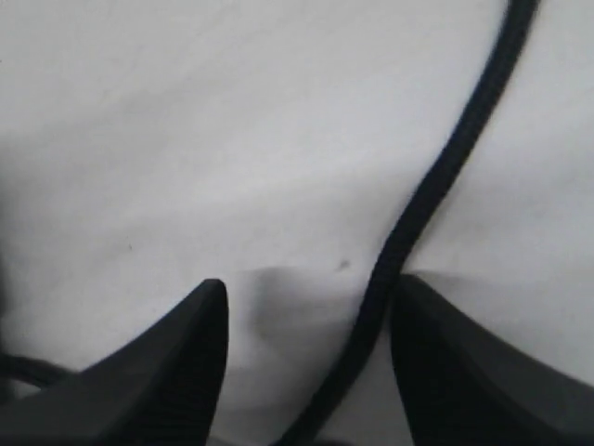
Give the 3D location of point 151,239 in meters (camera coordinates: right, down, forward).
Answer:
(-0.047, 0.012, 0.150)

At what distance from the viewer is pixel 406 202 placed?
4.96 inches

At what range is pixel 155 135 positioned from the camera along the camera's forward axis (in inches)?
5.92

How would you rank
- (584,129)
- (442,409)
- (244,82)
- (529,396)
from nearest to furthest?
(529,396) < (442,409) < (584,129) < (244,82)

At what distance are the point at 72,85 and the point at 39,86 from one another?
15 mm

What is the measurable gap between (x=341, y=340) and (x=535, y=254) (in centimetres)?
5.6

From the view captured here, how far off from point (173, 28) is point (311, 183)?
0.228 ft

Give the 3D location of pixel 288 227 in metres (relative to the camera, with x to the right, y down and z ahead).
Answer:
(-0.002, 0.007, 0.136)

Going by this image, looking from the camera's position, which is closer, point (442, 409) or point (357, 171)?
point (442, 409)

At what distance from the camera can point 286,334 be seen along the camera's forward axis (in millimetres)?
135

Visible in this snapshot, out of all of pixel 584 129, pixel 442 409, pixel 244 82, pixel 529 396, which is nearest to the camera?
pixel 529 396

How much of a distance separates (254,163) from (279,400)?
0.071 meters

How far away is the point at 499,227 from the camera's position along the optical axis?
0.390ft

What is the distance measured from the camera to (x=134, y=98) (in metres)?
0.153

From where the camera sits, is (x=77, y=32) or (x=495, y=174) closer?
(x=495, y=174)

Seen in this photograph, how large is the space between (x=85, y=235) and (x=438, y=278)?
0.379 feet

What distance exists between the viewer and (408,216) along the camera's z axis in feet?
0.404

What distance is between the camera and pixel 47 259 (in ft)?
0.530

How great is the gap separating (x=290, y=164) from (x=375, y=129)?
2.7 centimetres

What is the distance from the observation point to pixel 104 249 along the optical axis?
0.508 ft

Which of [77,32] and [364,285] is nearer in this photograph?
[364,285]

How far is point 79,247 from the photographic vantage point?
0.158 metres

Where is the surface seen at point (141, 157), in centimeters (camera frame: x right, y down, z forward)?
(-5.1, -1.5, 15.2)
